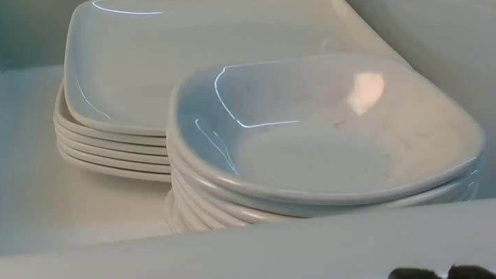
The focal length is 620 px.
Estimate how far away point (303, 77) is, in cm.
31.3
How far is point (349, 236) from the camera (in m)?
0.16
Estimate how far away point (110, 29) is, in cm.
51.6
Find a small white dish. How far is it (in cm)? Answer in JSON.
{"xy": [331, 130], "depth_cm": 29.4}
